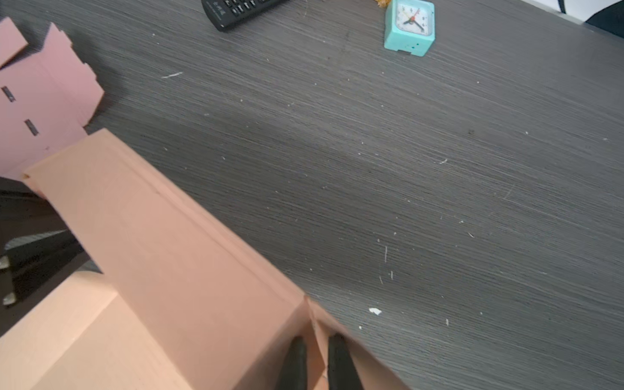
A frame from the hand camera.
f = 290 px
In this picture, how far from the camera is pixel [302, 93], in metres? 0.35 metres
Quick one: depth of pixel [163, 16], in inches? 14 inches
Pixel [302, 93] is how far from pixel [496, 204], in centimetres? 28 centimetres
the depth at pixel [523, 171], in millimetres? 371 millimetres
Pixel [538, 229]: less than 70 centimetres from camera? yes
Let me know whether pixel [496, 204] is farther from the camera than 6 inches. yes
